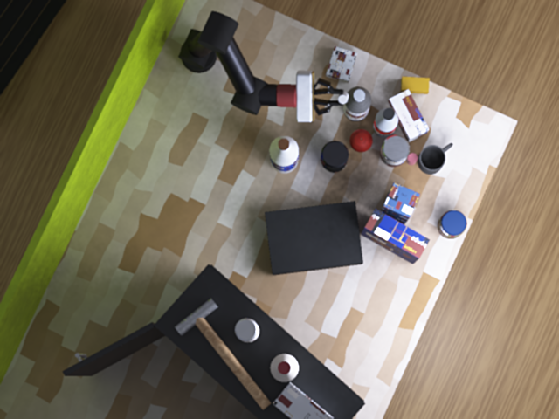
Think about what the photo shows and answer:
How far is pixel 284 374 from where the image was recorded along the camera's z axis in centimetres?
361.3

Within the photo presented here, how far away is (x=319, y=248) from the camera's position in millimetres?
4299

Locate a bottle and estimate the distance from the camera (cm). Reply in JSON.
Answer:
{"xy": [357, 104], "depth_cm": 421.5}

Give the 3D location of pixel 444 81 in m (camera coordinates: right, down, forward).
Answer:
(0.531, -0.413, 5.154)

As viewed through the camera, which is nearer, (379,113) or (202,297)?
(202,297)

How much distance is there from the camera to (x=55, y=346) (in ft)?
14.236

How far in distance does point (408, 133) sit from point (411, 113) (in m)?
0.058

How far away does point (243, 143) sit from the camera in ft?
14.414

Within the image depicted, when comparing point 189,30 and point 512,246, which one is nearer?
point 189,30

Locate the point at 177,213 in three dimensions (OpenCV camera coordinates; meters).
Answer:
(-0.279, 0.011, 4.375)

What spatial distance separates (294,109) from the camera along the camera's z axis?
4402 mm

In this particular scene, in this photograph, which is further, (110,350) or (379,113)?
(379,113)

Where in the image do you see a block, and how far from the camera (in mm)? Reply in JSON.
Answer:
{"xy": [415, 85], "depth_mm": 4367}

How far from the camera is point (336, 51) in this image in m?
4.389

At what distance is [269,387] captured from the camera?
3.807 meters

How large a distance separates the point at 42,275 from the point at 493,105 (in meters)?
1.695

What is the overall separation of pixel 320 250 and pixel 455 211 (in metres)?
0.377

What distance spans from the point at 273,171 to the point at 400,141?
1.193 ft

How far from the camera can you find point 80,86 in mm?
5160
